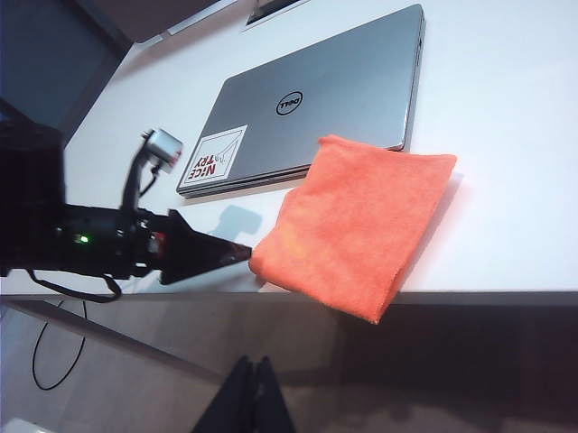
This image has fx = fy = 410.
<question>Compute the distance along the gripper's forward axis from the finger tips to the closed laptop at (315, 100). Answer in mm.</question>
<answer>440 millimetres.</answer>
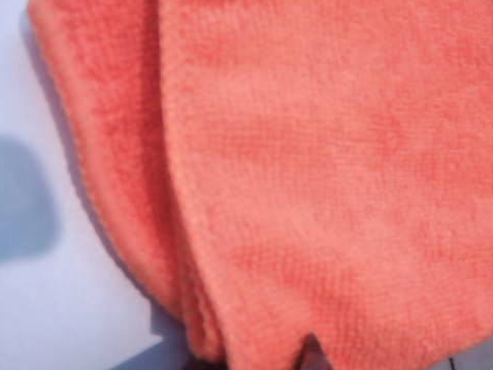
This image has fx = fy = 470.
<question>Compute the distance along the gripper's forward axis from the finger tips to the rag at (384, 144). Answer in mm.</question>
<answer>50 millimetres.</answer>
